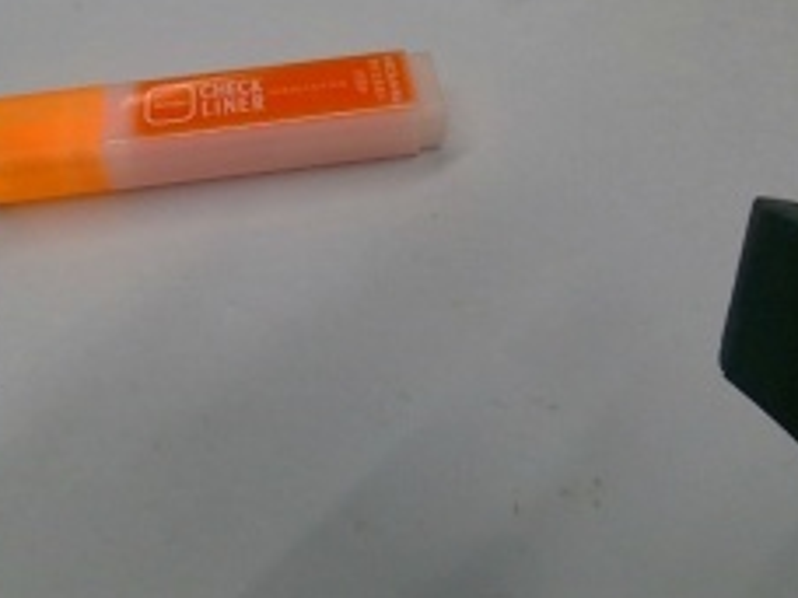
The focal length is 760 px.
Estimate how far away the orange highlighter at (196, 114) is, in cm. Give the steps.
Physical size ~ 2.6 cm
Edge pixels: (191, 73), (204, 177)
Apparent size = sqrt((204 - 191)**2 + (177 - 73)**2) = 105 px
Distance = focal length * physical size / apparent size = 760 * 2.6 / 105 = 18.8 cm
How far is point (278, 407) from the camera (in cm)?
15.6
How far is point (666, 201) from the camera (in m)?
0.172
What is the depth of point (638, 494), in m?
0.138
